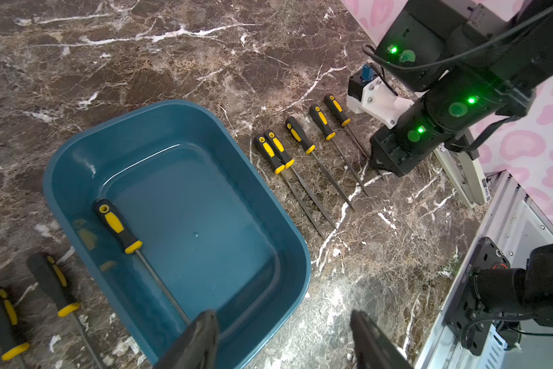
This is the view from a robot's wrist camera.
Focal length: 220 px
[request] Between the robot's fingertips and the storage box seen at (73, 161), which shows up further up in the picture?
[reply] The storage box seen at (73, 161).
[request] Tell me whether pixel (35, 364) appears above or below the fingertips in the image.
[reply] Below.
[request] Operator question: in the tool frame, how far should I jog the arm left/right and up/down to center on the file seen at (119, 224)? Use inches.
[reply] Left by 6.8 in, down by 1.6 in.
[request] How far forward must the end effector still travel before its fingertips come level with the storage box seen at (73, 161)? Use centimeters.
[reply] 13.5 cm.
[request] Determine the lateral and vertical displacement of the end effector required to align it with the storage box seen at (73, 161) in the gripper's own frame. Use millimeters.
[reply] Left by 194 mm, up by 23 mm.
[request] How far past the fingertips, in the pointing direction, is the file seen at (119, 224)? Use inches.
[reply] 5.3 in.
